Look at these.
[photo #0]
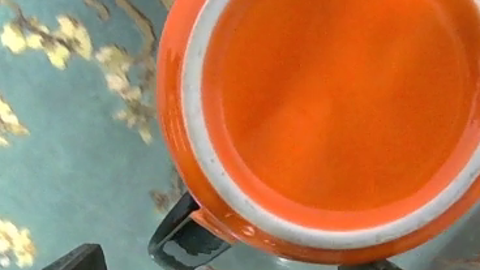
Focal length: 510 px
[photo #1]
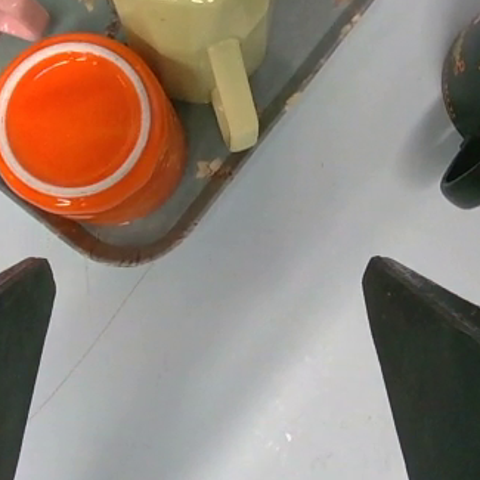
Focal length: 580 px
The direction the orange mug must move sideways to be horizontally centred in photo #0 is left.
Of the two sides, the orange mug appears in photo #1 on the left.
